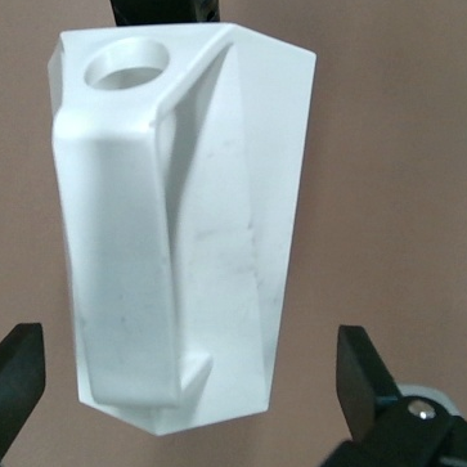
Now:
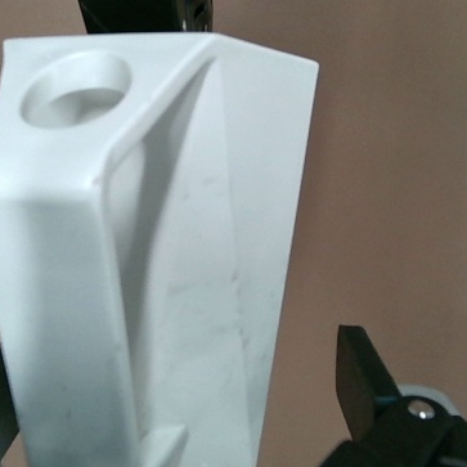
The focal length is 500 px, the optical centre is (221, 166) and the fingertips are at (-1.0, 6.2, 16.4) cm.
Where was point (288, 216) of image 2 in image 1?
[293, 187]
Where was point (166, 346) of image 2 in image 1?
[194, 283]
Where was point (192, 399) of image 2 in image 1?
[216, 331]
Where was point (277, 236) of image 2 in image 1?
[284, 197]
